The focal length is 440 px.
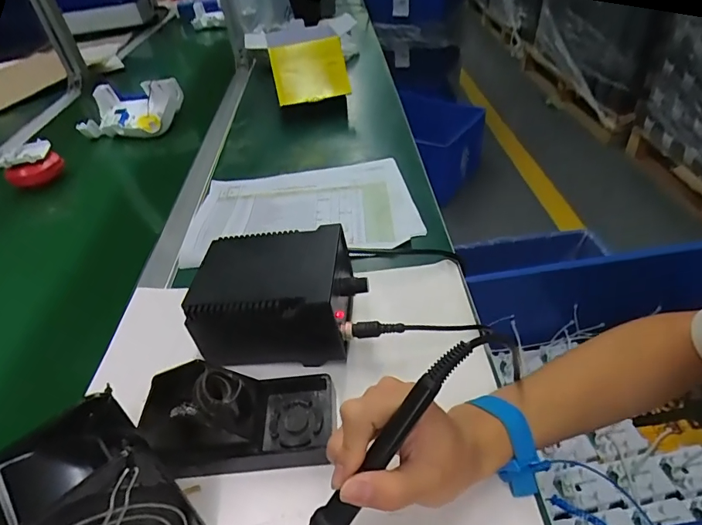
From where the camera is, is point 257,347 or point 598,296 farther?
point 598,296

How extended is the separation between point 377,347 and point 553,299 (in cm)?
46.4

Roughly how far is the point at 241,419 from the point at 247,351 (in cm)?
8.3

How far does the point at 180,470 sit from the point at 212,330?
0.117 metres

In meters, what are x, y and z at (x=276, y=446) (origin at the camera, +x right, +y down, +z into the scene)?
(-0.062, 0.152, 0.364)

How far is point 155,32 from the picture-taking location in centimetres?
142.7

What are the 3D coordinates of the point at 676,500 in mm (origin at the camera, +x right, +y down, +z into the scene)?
(441, 323, 597)

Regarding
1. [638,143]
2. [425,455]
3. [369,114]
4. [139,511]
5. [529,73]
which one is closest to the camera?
[139,511]

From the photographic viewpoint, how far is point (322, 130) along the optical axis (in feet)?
2.819

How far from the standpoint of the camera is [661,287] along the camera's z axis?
0.745m

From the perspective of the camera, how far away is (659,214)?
57.31 inches

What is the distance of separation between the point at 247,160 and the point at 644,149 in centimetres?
145.5

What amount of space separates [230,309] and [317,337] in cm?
8.1

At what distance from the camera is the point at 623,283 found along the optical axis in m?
0.745

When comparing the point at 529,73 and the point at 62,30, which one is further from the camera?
the point at 529,73

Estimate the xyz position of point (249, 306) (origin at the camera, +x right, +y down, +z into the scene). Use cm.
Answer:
(-8.9, 3.9, 38.8)

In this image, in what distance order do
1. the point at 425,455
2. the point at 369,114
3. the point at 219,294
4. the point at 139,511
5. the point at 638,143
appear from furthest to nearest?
the point at 638,143 > the point at 369,114 > the point at 219,294 > the point at 425,455 > the point at 139,511

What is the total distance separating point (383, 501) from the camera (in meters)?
0.239

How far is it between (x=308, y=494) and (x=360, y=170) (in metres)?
0.475

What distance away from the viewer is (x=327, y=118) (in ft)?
2.789

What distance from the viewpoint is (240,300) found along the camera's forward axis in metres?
0.390

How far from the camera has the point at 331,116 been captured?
0.849 m

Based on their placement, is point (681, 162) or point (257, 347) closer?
point (257, 347)
